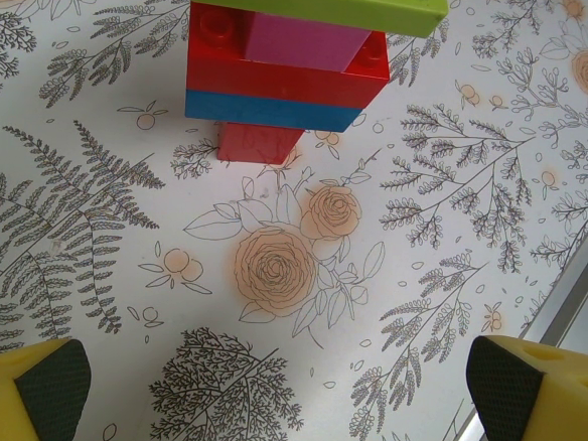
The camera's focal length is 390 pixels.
Tell me if the fingertips are on the left or right side of the lime-green brick at (x=390, y=1) as seen in the image.
A. left
B. right

A

Which horizontal direction in the frame leads the lime-green brick at (x=390, y=1) to the magenta brick at (x=280, y=40)?
A. right
B. left

B

Will moving the gripper forward by 3.3 centimeters undershoot the magenta brick at (x=280, y=40) at the fingertips?
A. Yes
B. No

A

Which vertical direction in the image should the gripper move in to avoid contact with the lime-green brick at (x=390, y=1)?
A. up
B. down

B

